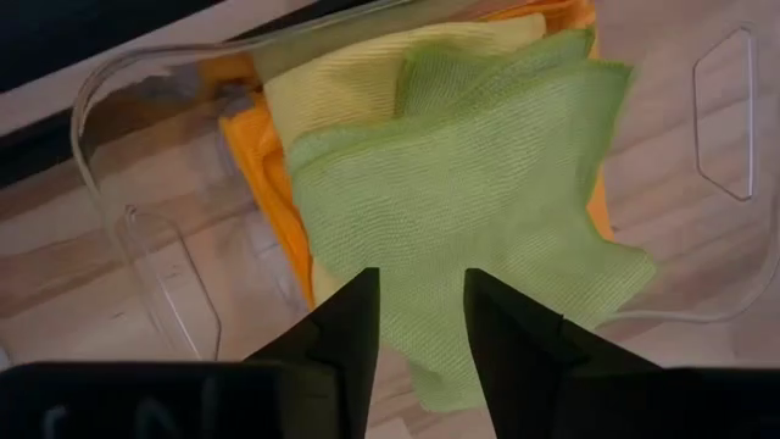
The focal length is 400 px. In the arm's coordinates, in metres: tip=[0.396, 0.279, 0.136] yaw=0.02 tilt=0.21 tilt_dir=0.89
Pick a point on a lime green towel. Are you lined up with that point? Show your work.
Lime green towel: at (489, 209)
Where the gripper would land: (400, 246)
Gap right in the picture ≈ 0.037 m
Gap up in the picture ≈ 0.014 m
Picture right, in the arm's axes = (cos(yaw), sin(yaw)) = (cos(0.02), sin(0.02)) = (1.000, 0.020)
Picture up, in the arm's axes = (-sin(yaw), cos(yaw)) = (-0.020, 1.000)
Move = gap right × picture right + gap up × picture up = 0.037 × (1.000, 0.020) + 0.014 × (-0.020, 1.000) = (0.037, 0.015) m
Goal = tip + move = (0.396, 0.279) + (0.037, 0.015) = (0.433, 0.294) m
Distance to move = √(0.037² + 0.015²) = 0.040 m
Lined up (within 0.02 m)? 0.040 ≥ 0.02, so no
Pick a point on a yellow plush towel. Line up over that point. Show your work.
Yellow plush towel: at (354, 79)
Where the gripper would land: (400, 246)
Gap right in the picture ≈ -0.017 m
Gap up in the picture ≈ 0.070 m
Picture right, in the arm's axes = (cos(yaw), sin(yaw)) = (cos(0.02), sin(0.02)) = (1.000, 0.020)
Picture up, in the arm's axes = (-sin(yaw), cos(yaw)) = (-0.020, 1.000)
Move = gap right × picture right + gap up × picture up = -0.017 × (1.000, 0.020) + 0.070 × (-0.020, 1.000) = (-0.018, 0.070) m
Goal = tip + move = (0.396, 0.279) + (-0.018, 0.070) = (0.378, 0.349) m
Distance to move = √((-0.018)² + 0.070²) = 0.072 m
Already lined up (within 0.02 m)? 0.072 ≥ 0.02, so no
